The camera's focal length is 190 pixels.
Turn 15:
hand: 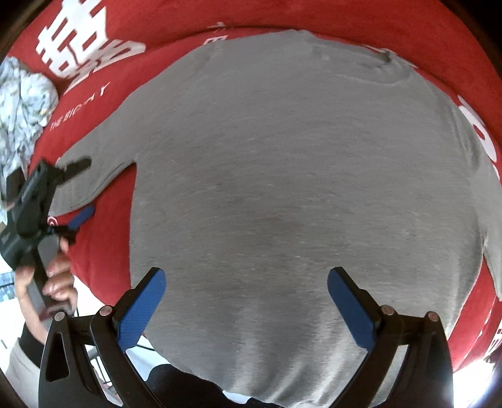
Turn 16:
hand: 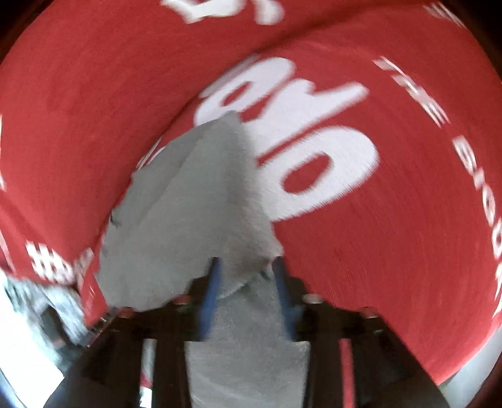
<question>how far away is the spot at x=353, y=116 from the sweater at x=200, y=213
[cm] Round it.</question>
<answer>18</answer>
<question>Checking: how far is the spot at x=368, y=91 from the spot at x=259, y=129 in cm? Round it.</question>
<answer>13</answer>
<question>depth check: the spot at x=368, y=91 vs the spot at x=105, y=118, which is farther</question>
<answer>spot at x=105, y=118</answer>
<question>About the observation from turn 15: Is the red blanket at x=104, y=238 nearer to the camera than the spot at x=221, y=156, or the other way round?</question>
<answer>spot at x=221, y=156</answer>
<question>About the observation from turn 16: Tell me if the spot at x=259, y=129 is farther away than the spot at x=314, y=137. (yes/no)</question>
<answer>Yes</answer>
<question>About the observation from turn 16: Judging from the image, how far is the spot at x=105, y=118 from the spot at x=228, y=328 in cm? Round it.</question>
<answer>33</answer>
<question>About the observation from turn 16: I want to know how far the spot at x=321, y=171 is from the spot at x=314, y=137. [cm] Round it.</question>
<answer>3</answer>
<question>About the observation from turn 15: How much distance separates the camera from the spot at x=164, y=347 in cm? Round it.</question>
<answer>19</answer>
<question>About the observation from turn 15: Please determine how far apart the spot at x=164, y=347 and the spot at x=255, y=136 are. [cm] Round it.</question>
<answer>26</answer>
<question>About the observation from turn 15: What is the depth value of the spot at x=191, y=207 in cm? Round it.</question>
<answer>16</answer>
